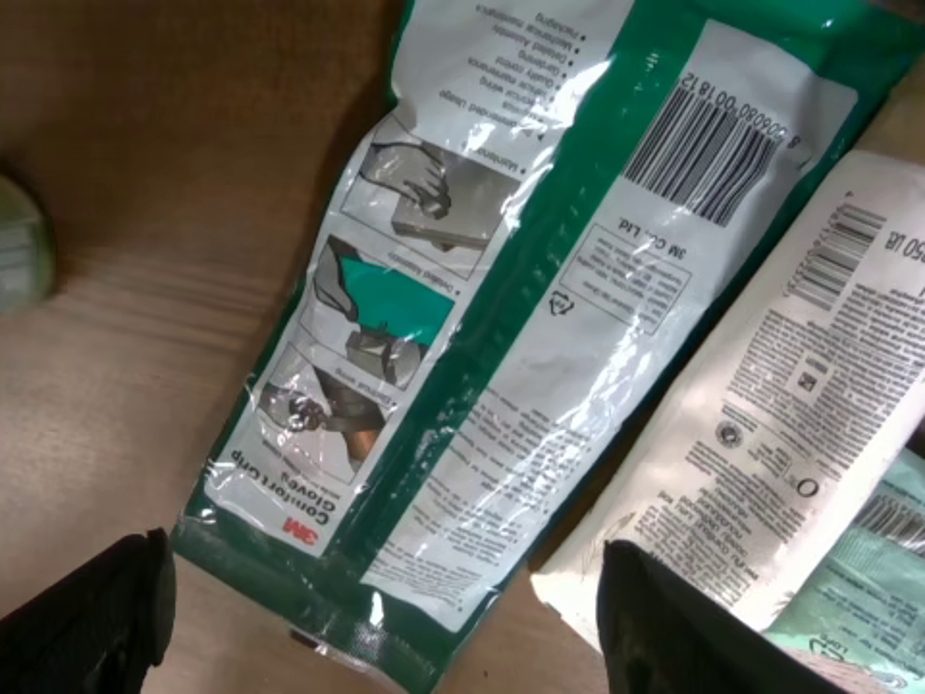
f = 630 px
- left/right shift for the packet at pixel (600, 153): right: 6.9 cm
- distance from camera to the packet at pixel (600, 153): 18.9 cm
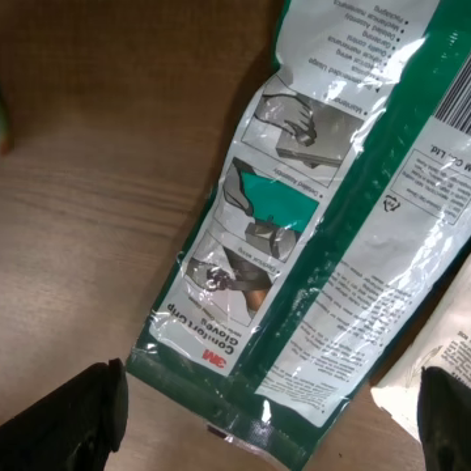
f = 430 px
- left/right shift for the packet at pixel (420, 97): right: 7.0 cm
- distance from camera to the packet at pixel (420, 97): 18.7 cm
